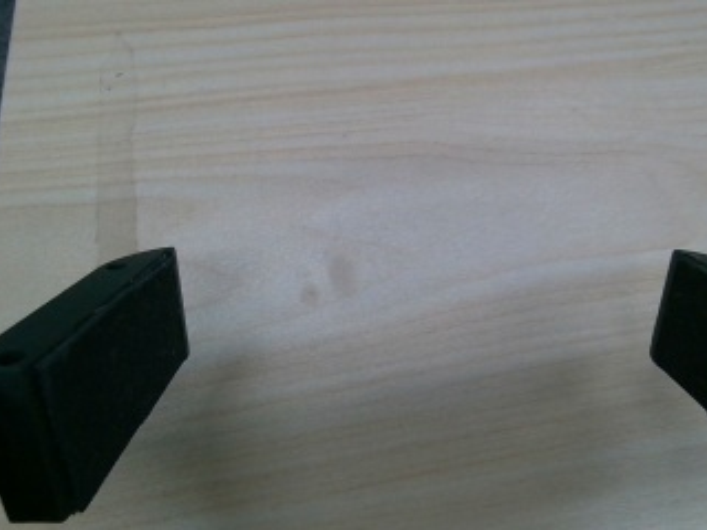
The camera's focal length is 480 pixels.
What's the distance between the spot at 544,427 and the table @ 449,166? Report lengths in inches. Close to 2.7 inches.
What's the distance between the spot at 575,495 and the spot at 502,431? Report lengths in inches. Close to 0.8 inches.
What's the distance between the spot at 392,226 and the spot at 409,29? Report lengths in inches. Close to 2.6 inches.
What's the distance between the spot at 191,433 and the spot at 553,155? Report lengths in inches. Close to 4.4 inches.
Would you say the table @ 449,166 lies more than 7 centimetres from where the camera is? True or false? true
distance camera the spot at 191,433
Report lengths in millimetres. Somewhere near 104 millimetres.
